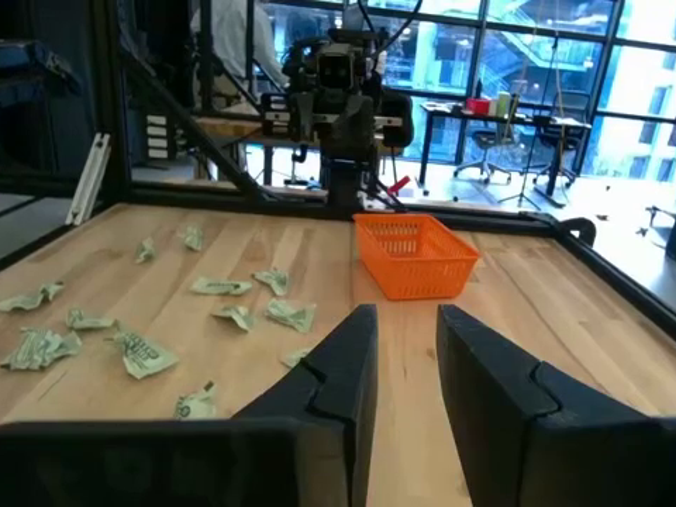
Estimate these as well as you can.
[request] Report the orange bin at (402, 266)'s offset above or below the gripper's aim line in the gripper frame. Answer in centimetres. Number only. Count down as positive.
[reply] 12.9
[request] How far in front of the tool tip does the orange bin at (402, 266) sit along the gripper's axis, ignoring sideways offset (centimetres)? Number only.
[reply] 35.3
